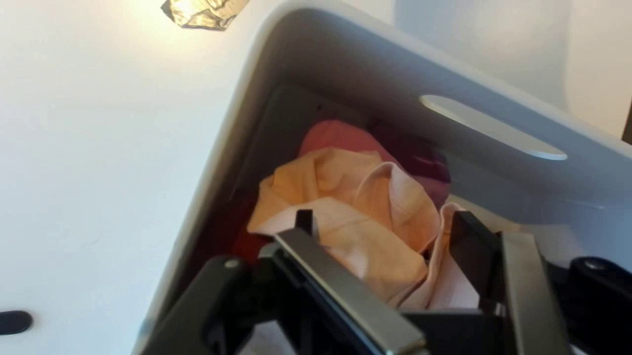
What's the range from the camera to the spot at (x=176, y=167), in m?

0.295 m

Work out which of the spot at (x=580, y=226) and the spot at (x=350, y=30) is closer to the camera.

the spot at (x=350, y=30)

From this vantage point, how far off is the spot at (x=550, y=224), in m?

0.331 m

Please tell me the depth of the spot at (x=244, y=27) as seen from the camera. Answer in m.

0.291 m

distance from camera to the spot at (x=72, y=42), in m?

0.273 m

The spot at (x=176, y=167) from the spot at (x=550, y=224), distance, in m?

0.334 m

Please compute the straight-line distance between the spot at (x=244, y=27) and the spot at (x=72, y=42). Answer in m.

0.129 m

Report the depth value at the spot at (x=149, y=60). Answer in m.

0.282 m

